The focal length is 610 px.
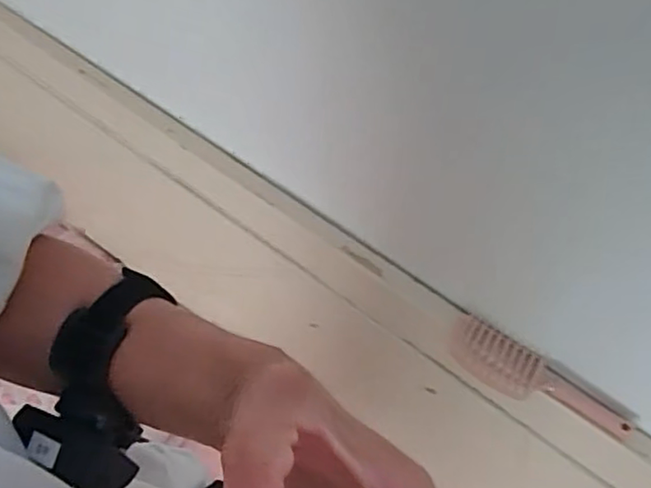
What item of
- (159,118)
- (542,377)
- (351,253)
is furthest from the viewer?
(159,118)

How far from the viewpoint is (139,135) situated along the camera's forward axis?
1.039 meters

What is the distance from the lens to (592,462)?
784 mm

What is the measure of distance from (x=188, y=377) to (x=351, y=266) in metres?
0.613

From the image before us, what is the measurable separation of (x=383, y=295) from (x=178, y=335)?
0.588 meters

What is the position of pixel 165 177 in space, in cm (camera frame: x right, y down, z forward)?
(-27.2, -11.4, 104.3)

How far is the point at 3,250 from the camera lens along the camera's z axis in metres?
0.298

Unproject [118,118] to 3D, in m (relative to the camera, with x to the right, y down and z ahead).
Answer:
(-0.354, -0.216, 1.054)

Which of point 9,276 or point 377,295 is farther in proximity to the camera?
point 377,295

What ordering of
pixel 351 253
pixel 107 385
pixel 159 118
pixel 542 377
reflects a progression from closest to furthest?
1. pixel 107 385
2. pixel 542 377
3. pixel 351 253
4. pixel 159 118

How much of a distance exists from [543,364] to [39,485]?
0.702 m

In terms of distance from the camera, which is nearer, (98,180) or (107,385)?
(107,385)

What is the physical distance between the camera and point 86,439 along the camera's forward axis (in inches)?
11.92

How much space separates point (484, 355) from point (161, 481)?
0.527m

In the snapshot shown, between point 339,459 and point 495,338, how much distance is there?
660 millimetres

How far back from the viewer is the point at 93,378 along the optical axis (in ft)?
0.983

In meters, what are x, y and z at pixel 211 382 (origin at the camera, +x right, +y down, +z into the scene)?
(-0.051, 0.061, 0.274)

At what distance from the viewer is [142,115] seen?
1.021 meters

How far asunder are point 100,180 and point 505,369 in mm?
749

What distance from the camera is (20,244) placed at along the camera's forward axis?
0.304 meters

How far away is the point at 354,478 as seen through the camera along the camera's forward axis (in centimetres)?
21.2

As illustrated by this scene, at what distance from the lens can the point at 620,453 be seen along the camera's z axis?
2.501 feet
